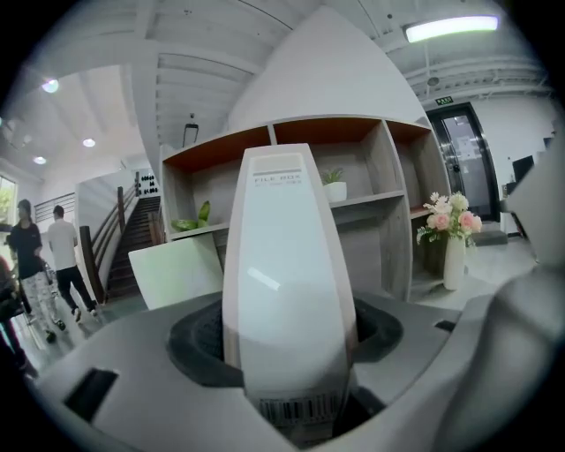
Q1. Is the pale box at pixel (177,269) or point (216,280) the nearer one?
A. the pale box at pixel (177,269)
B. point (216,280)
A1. A

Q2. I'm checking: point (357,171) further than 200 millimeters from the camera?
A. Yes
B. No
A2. A

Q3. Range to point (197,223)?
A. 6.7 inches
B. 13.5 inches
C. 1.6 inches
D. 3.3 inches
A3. B

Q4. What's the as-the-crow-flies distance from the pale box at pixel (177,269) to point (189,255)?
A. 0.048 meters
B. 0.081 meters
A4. A

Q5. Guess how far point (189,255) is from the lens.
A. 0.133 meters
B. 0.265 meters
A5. B

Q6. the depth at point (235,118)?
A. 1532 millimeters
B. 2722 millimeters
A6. A

